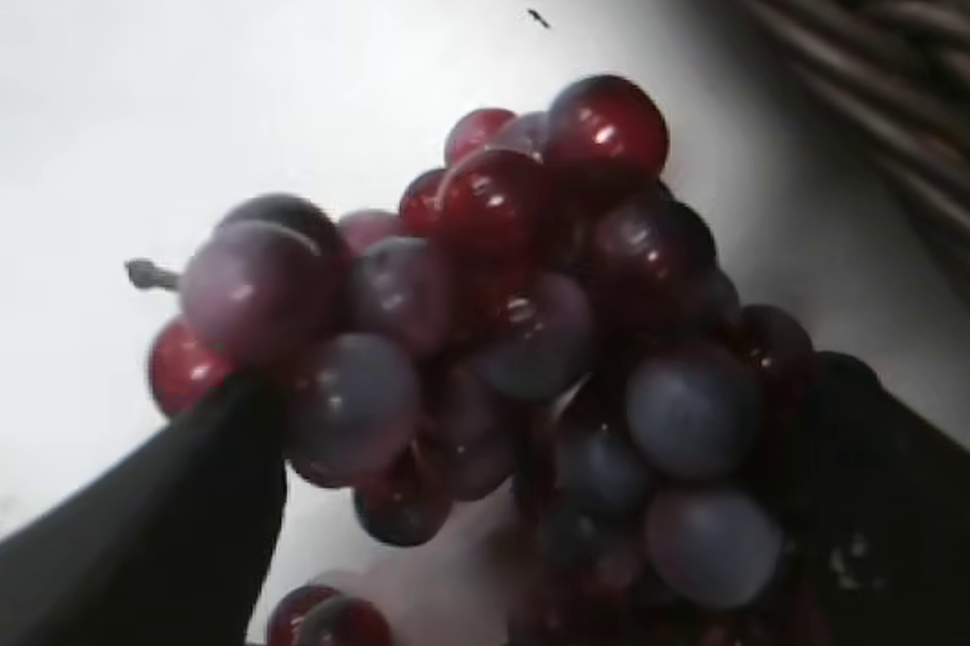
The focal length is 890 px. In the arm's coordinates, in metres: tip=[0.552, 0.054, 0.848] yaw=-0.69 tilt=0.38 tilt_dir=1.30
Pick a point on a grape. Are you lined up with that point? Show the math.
Grape: at (545, 269)
Going straight down, the gripper lands at: (548, 419)
Error right in the image: about 0.001 m
Error up in the image: about 0.023 m
Image right, in the arm's axes = (cos(yaw), sin(yaw)) = (cos(-0.69), sin(-0.69)) = (0.771, -0.637)
Image up, in the arm's axes = (-sin(yaw), cos(yaw)) = (0.637, 0.771)
Move = error right * image right + error up * image up = 0.001 * (0.771, -0.637) + 0.023 * (0.637, 0.771) = (0.015, 0.017) m
Goal = tip + move = (0.552, 0.054) + (0.015, 0.017) = (0.567, 0.071) m
Distance to move = sqrt(0.015^2 + 0.017^2) = 0.023 m
Lined up (within 0.02 m)? 0.023 >= 0.02, so no
